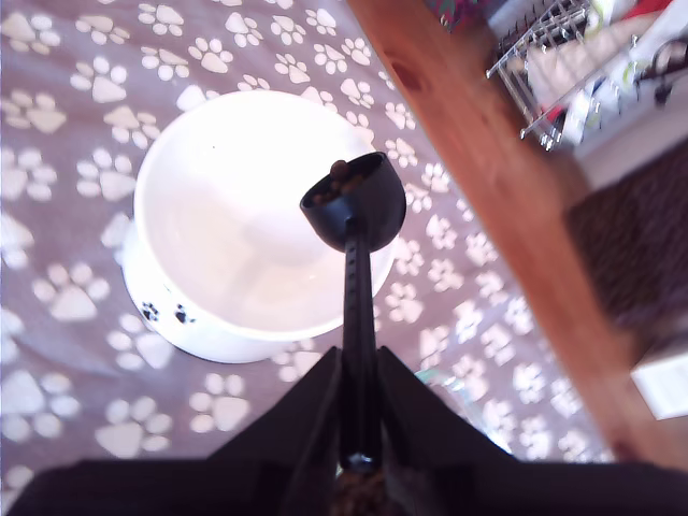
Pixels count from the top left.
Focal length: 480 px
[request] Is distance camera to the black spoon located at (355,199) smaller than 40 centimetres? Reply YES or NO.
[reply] YES.
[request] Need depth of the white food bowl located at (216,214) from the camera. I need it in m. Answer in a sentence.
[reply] The distance between the lens and the white food bowl located at (216,214) is 0.262 metres.
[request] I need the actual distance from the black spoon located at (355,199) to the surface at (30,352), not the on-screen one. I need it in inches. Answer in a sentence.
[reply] The distance from the black spoon located at (355,199) to the surface at (30,352) is 6.4 inches.
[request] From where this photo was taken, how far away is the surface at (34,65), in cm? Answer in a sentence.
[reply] The range from the camera to the surface at (34,65) is 28.2 centimetres.
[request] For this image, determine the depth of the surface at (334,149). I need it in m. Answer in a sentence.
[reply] Along the camera's viewing axis, the surface at (334,149) is 0.266 metres out.
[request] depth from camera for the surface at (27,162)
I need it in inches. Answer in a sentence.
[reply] In camera coordinates, the surface at (27,162) has a depth of 10.1 inches.
